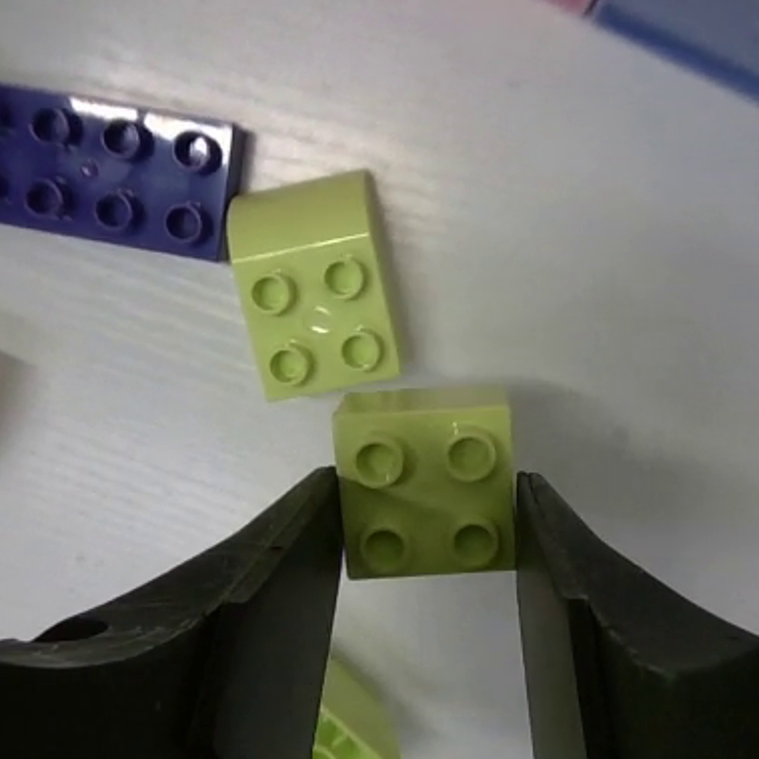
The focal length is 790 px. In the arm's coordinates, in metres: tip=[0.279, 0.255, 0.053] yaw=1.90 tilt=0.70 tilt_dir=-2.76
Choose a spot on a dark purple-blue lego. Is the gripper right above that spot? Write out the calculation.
Dark purple-blue lego: at (87, 167)
Spot straight below the gripper: (427, 491)
Error right in the image ≈ -0.080 m
Error up in the image ≈ 0.064 m
Image right, in the arm's axes = (cos(yaw), sin(yaw)) = (cos(1.90), sin(1.90)) = (-0.323, 0.946)
Image up, in the arm's axes = (-sin(yaw), cos(yaw)) = (-0.946, -0.323)
Move = error right × image right + error up × image up = -0.080 × (-0.323, 0.946) + 0.064 × (-0.946, -0.323) = (-0.035, -0.096) m
Goal = tip + move = (0.279, 0.255) + (-0.035, -0.096) = (0.244, 0.159) m
Distance to move = √((-0.035)² + (-0.096)²) = 0.102 m
Lined up (within 0.02 m)? 0.102 ≥ 0.02, so no
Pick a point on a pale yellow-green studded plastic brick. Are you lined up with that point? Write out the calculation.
Pale yellow-green studded plastic brick: at (305, 241)
Spot straight below the gripper: (427, 491)
Error right in the image ≈ -0.028 m
Error up in the image ≈ 0.048 m
Image right, in the arm's axes = (cos(yaw), sin(yaw)) = (cos(1.90), sin(1.90)) = (-0.323, 0.946)
Image up, in the arm's axes = (-sin(yaw), cos(yaw)) = (-0.946, -0.323)
Move = error right × image right + error up × image up = -0.028 × (-0.323, 0.946) + 0.048 × (-0.946, -0.323) = (-0.036, -0.042) m
Goal = tip + move = (0.279, 0.255) + (-0.036, -0.042) = (0.243, 0.213) m
Distance to move = √((-0.036)² + (-0.042)²) = 0.055 m
Lined up (within 0.02 m)? 0.055 ≥ 0.02, so no
